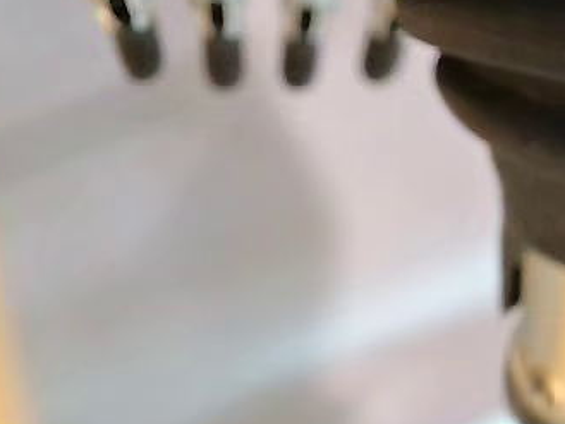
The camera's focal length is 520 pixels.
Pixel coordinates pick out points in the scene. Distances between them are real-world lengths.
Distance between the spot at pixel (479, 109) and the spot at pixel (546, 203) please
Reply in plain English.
Somewhere around 0.6 in.

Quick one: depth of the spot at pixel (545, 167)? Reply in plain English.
The spot at pixel (545, 167) sits about 2.8 in away.

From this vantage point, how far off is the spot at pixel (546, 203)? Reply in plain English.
I'd estimate 3.0 in.

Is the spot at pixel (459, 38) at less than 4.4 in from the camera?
Yes.

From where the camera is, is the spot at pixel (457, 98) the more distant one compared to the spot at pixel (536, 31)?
Yes.

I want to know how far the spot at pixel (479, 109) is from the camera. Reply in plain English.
It's roughly 3.1 in from the lens.

